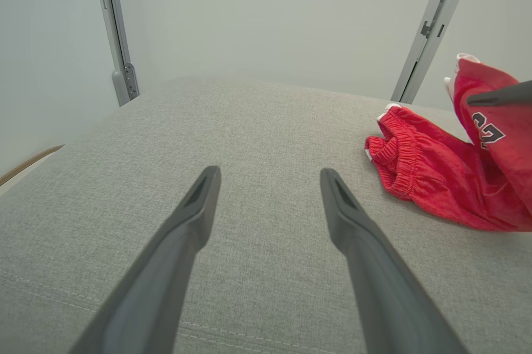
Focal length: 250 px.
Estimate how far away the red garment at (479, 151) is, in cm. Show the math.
Actual size ≈ 13.9 cm
Edges: (458, 222), (503, 72)
Size in the image = sqrt((503 - 458)^2 + (222 - 72)^2) = 157 px
Depth = focal length * actual size / size in the image = 250 * 13.9 / 157 = 22.1 cm
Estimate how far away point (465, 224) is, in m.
0.237
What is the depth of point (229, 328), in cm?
17.8
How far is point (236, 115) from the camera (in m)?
0.376
